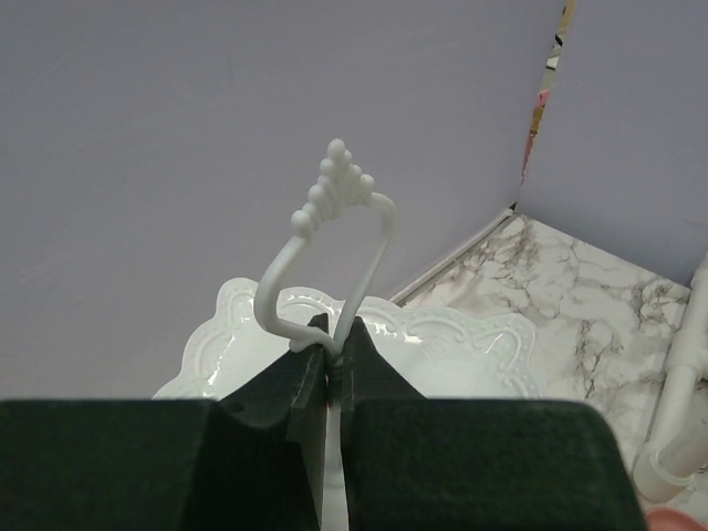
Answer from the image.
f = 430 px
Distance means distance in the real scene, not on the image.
Question: Please give distance of the point at (596, 224) from the point at (347, 343).
Answer: 72.2 cm

Question: At what distance from the camera does the point at (313, 409) appear?
Answer: 8.5 cm

Question: Looking at this photo, is the point at (596, 224) farther from the camera than the point at (60, 53)? Yes or no?
Answer: yes

Question: Find the depth of the point at (128, 19).
Answer: 24.3 cm

Question: Is the point at (175, 175) more distant from the camera than 20 cm? Yes or no?
Answer: yes

